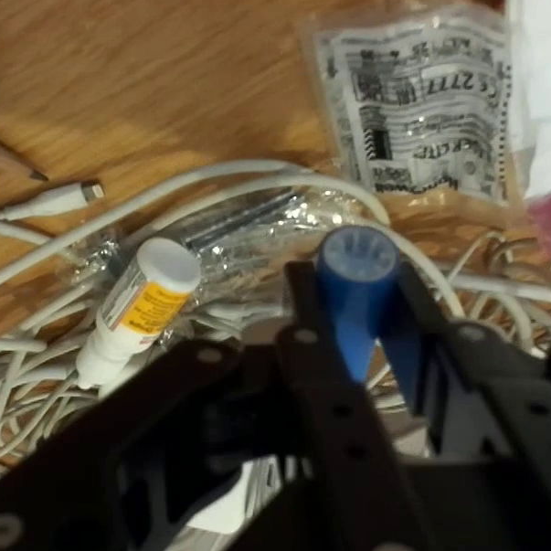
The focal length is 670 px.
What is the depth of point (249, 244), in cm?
26.5
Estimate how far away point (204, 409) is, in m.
0.112
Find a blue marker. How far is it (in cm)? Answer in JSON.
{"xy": [359, 259], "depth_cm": 15.8}
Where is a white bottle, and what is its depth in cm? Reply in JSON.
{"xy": [153, 289], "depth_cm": 24.4}
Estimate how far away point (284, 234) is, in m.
0.264
